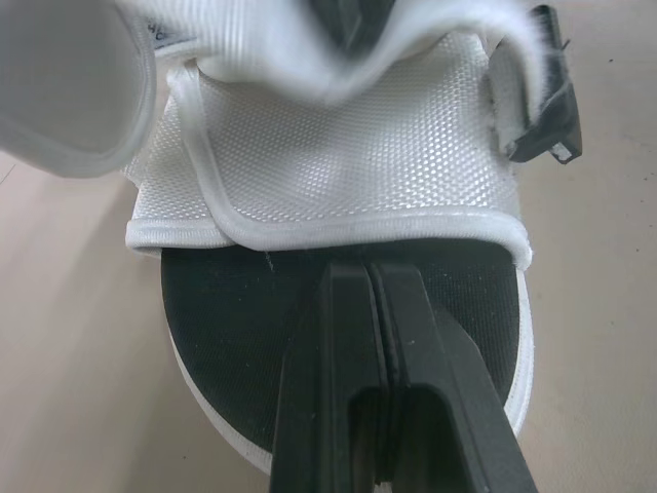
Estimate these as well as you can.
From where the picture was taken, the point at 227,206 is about 0.10 m away.
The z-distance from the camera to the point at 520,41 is 0.08 m.
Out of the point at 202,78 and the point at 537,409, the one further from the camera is the point at 202,78.
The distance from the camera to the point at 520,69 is 0.08 m.
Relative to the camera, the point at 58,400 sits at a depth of 0.12 m.
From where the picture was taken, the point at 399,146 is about 0.10 m away.
